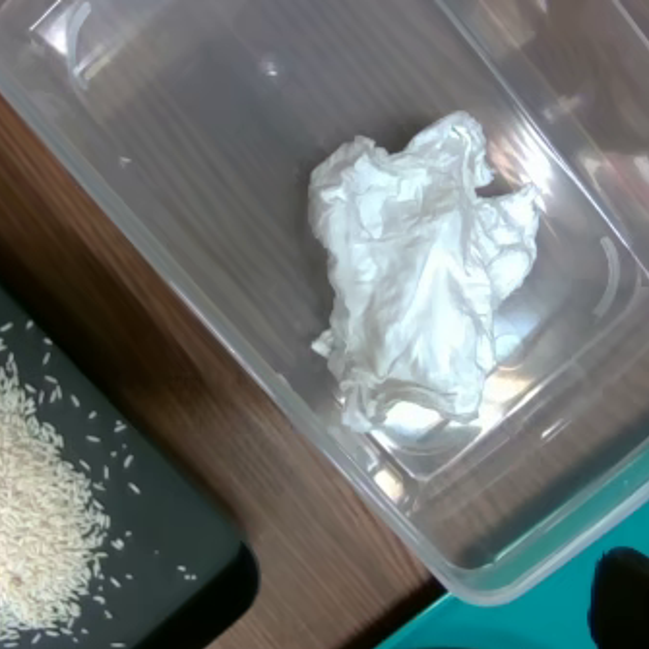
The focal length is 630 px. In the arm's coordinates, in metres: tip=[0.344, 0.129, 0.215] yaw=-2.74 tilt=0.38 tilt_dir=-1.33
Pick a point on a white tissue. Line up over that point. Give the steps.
White tissue: at (432, 250)
Spot straight below the gripper: (263, 379)
Offset right in the image ≈ 0.069 m
Offset up in the image ≈ 0.062 m
Image right, in the arm's axes = (cos(yaw), sin(yaw)) = (cos(-2.74), sin(-2.74)) = (-0.920, -0.391)
Image up, in the arm's axes = (-sin(yaw), cos(yaw)) = (0.391, -0.920)
Move = offset right × image right + offset up × image up = 0.069 × (-0.920, -0.391) + 0.062 × (0.391, -0.920) = (-0.039, -0.084) m
Target = tip + move = (0.344, 0.129) + (-0.039, -0.084) = (0.305, 0.045) m
Length of the move = √((-0.039)² + (-0.084)²) = 0.093 m
Lined up before the move (within 0.02 m)? 0.093 ≥ 0.02, so no
